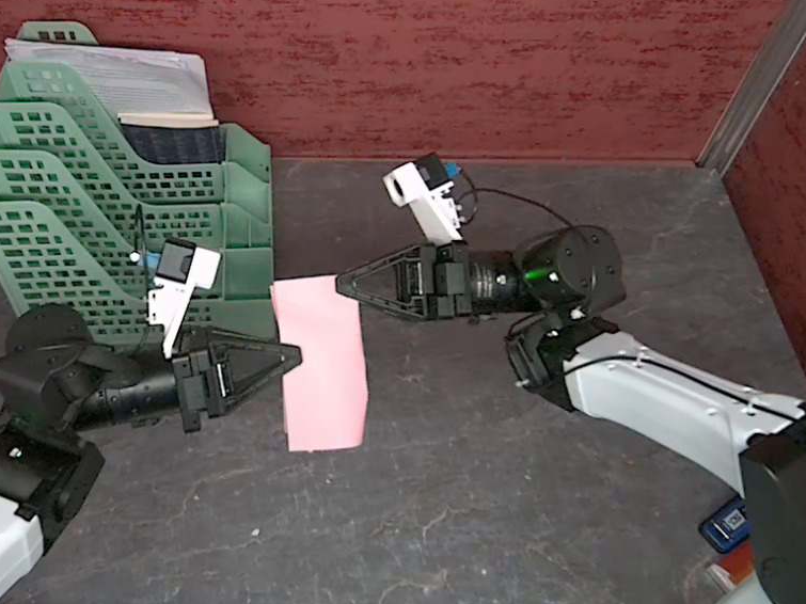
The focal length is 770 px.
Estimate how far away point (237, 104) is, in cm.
118.1
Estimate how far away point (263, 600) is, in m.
0.825
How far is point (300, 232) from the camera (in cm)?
114.9
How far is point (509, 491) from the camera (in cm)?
90.1
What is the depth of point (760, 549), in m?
0.491
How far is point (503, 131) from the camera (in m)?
1.230
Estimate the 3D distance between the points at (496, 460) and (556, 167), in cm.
52.5
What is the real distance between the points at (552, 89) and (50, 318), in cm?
86.7
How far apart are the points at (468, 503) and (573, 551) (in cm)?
12.3
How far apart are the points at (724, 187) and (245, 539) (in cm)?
91.6
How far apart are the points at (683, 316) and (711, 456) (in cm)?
58.5
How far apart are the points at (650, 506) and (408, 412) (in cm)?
29.6
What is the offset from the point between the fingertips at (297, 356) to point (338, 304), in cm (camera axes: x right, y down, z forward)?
3.5, -4.2, 1.4
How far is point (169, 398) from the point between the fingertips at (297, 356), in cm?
11.4
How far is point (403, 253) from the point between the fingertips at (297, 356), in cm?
12.5
